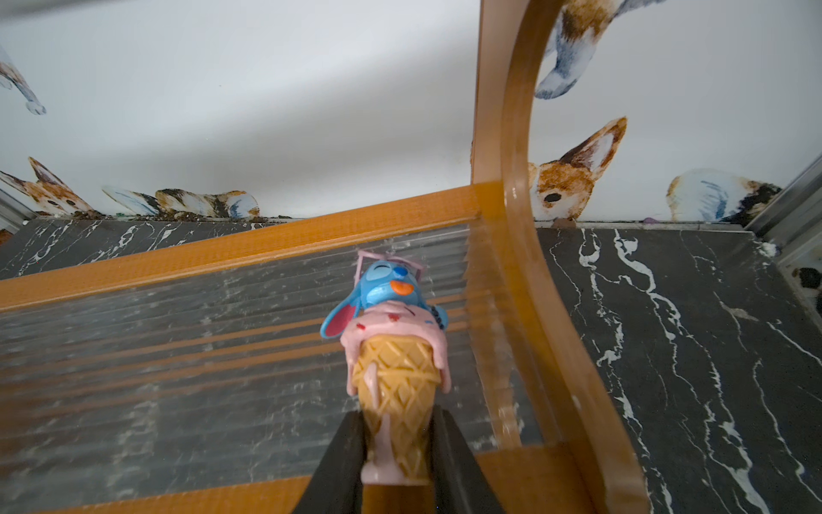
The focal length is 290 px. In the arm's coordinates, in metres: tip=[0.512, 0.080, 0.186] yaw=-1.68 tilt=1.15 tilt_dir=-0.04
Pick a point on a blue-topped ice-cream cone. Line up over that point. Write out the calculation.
Blue-topped ice-cream cone: pixel (396, 356)
Where the gripper would land: (400, 424)
Error right in the image ≈ 0.000 m
Error up in the image ≈ 0.014 m
Image right, in the arm's axes = (cos(yaw), sin(yaw)) = (cos(-1.68), sin(-1.68)) = (-0.109, -0.994)
Image up, in the arm's axes = (-sin(yaw), cos(yaw)) = (0.994, -0.109)
Move = error right × image right + error up × image up = 0.000 × (-0.109, -0.994) + 0.014 × (0.994, -0.109) = (0.014, -0.002) m
New position = tip + move = (0.512, 0.080) + (0.014, -0.002) = (0.526, 0.078) m
Distance to move = √(0.014² + (-0.002)²) = 0.014 m
Already lined up (within 0.02 m)? 0.014 < 0.02, so yes
